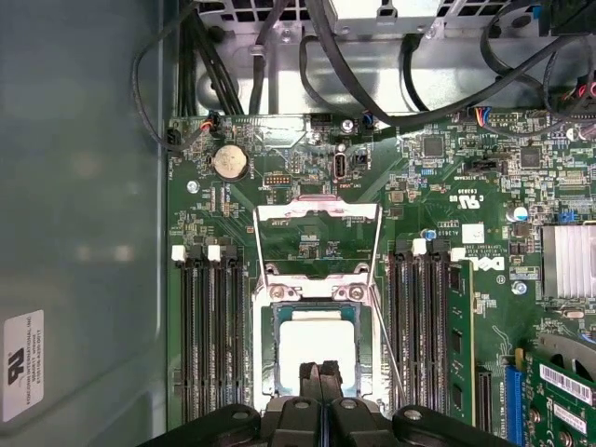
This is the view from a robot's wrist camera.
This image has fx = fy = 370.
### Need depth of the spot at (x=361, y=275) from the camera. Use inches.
Roughly 8.5 in from the viewpoint.

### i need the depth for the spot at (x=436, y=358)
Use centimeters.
Around 21.4 cm.

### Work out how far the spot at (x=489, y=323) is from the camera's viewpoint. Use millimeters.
218 mm, roughly.

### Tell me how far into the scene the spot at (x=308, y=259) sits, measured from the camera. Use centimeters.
Its depth is about 22.2 cm.

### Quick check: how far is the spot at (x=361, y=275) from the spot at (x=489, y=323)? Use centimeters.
Roughly 8.2 cm in a straight line.

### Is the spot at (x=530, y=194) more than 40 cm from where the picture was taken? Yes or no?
no

